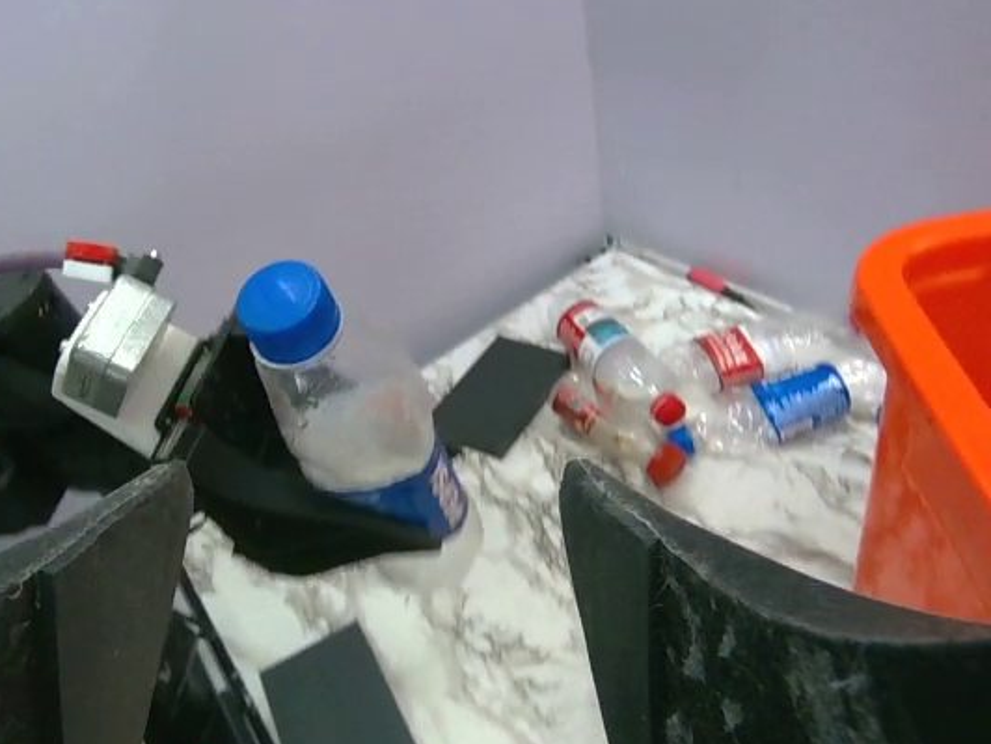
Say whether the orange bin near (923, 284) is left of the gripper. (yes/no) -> no
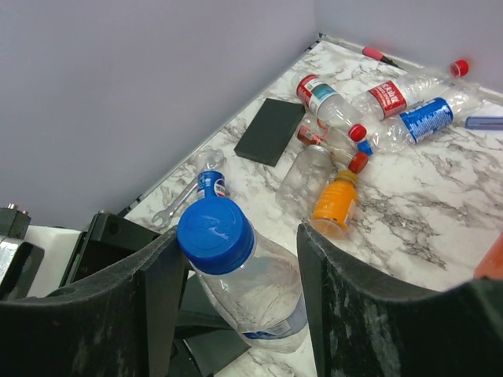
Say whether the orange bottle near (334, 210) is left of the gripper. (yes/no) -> no
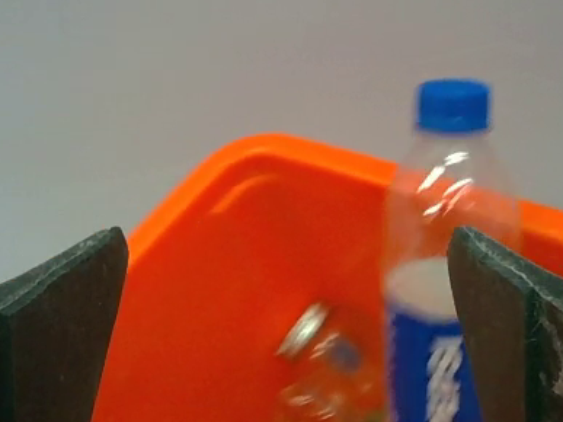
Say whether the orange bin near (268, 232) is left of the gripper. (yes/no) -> yes
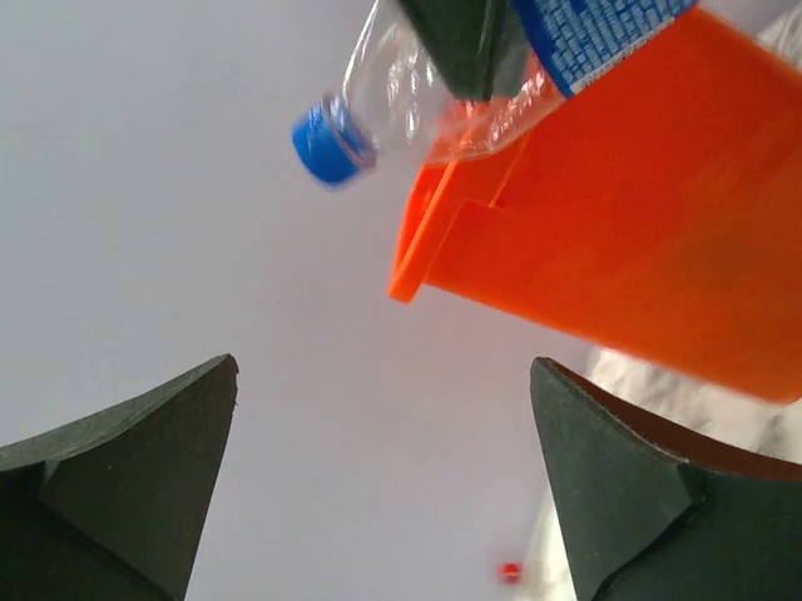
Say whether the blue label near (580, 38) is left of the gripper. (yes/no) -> no
